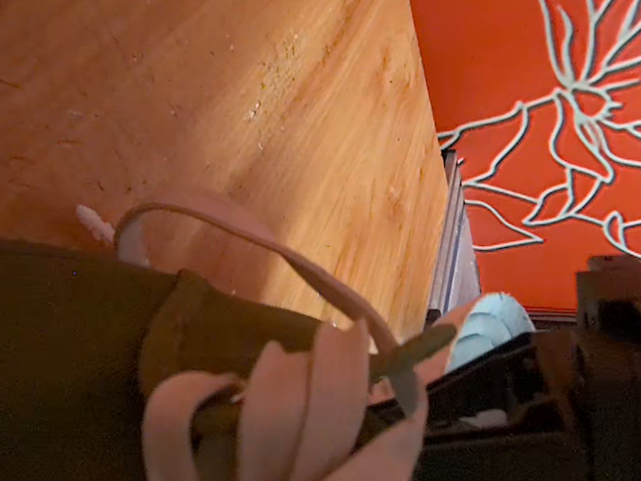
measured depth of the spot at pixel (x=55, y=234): 5.8 inches
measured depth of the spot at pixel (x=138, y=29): 6.9 inches
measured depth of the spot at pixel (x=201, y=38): 8.1 inches
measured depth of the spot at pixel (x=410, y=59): 18.7 inches
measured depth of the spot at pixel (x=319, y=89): 11.8 inches
